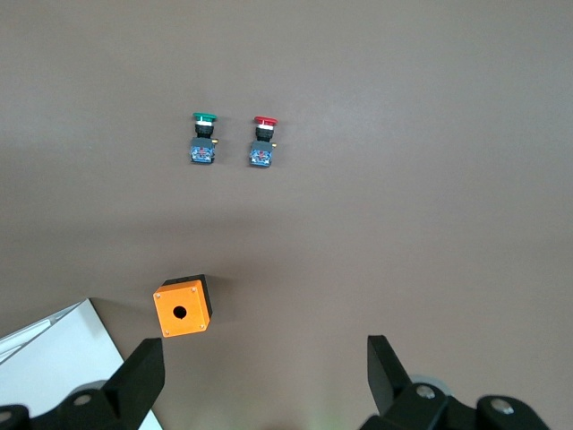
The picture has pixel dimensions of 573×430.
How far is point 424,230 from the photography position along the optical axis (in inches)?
24.34

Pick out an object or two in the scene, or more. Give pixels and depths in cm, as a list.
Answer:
- orange box (183,305): 56.5 cm
- red button (263,141): 56.1 cm
- green button (203,138): 55.8 cm

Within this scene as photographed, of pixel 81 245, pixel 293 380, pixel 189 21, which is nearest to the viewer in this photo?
pixel 189 21

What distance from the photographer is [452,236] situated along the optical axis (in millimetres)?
621

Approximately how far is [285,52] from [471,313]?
575 mm

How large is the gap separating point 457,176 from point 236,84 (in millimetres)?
409

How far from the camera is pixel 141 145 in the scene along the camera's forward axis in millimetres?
582

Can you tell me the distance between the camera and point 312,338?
64.7cm

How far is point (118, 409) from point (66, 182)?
588mm

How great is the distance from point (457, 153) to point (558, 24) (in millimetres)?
257

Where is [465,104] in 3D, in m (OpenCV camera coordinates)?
(0.300, -0.190, 0.584)

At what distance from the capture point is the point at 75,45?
1.814 ft

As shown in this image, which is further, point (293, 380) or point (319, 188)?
point (293, 380)

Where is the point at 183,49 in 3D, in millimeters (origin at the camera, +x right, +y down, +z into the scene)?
(-171, -270, 558)

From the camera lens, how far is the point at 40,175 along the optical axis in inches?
23.05

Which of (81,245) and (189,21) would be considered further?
(81,245)

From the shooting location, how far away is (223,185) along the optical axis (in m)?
0.597

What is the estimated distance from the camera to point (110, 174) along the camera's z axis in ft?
1.931
